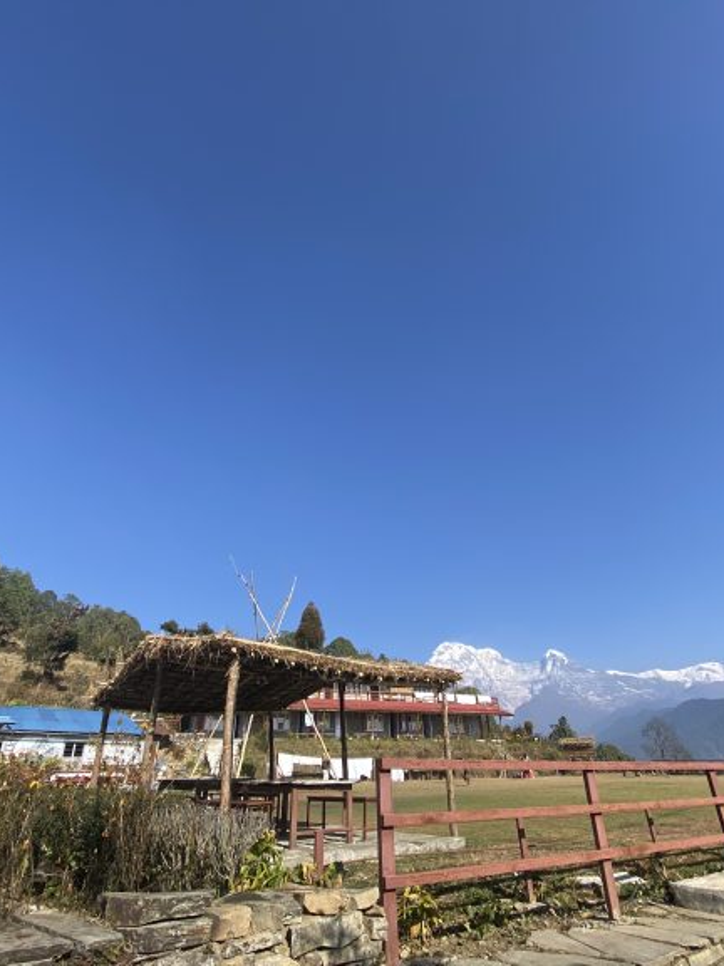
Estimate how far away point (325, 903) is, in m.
4.750
